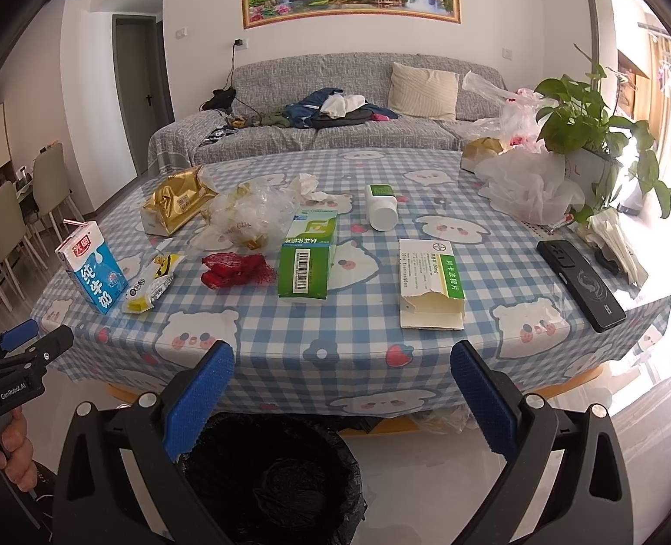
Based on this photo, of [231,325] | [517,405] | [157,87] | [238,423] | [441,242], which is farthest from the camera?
[157,87]

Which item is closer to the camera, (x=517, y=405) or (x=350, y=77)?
(x=517, y=405)

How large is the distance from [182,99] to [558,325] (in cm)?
246.6

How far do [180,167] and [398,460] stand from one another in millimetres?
1496

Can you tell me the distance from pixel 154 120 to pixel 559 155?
13.846 feet

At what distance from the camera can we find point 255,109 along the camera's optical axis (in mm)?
1452

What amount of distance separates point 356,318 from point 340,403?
4.37 inches

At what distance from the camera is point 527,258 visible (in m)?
0.290

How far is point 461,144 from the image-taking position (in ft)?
3.406

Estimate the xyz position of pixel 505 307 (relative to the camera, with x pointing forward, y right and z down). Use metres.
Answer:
(0.236, 0.176, 0.037)

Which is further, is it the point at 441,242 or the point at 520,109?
the point at 520,109

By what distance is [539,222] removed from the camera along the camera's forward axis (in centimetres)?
33.6

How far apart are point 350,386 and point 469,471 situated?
0.505 m

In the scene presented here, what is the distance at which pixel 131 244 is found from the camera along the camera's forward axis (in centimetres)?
38.2

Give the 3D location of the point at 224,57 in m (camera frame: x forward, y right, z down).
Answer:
(1.352, -0.830, -1.555)

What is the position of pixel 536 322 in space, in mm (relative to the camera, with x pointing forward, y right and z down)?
(215, 206, 53)

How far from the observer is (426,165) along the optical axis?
55.1 cm

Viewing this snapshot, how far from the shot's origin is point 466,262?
11.50 inches

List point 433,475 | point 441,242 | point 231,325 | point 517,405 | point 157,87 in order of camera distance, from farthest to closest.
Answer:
point 157,87 → point 433,475 → point 441,242 → point 231,325 → point 517,405

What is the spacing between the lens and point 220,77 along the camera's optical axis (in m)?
1.457

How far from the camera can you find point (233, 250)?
1.120ft

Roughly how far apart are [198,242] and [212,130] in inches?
50.53

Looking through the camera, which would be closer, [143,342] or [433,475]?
[143,342]
